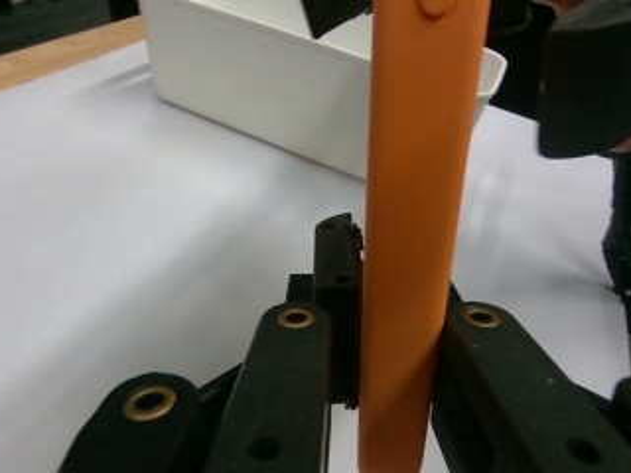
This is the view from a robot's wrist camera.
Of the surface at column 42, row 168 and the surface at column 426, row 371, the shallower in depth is the surface at column 426, row 371.
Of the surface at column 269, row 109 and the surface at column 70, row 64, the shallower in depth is the surface at column 269, row 109.
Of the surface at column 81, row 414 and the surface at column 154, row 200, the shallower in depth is the surface at column 81, row 414.
